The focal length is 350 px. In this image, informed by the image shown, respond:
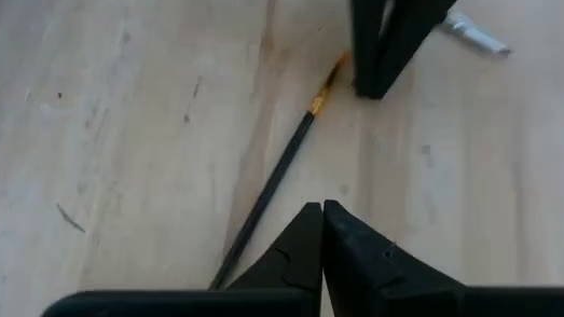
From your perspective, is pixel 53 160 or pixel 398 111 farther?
pixel 398 111

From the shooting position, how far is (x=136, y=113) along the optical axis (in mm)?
136

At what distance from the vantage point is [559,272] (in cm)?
14.0

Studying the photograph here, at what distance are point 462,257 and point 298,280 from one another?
0.341 feet

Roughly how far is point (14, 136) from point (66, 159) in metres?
0.02

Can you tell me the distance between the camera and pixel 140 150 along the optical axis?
0.437ft

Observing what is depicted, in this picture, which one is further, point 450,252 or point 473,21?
point 473,21

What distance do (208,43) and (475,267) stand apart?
0.14 m

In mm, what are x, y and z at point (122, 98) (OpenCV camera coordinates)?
(-63, -24, 137)

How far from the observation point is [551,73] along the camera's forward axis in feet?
0.54

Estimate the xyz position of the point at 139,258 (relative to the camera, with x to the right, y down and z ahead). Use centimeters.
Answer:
(-5.0, 3.5, 12.4)

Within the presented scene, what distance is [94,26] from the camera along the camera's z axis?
0.471 ft

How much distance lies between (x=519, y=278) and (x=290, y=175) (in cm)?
10.0

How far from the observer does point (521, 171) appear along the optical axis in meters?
0.15

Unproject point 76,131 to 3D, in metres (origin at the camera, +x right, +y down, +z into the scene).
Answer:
(-0.078, -0.010, 0.132)

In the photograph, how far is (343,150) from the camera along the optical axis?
14.2 centimetres

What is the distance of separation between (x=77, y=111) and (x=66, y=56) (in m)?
0.03

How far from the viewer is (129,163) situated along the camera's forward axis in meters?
0.13

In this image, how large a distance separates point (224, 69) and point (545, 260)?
0.502 ft

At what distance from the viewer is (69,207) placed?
125 mm

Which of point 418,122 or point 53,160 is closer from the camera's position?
point 53,160
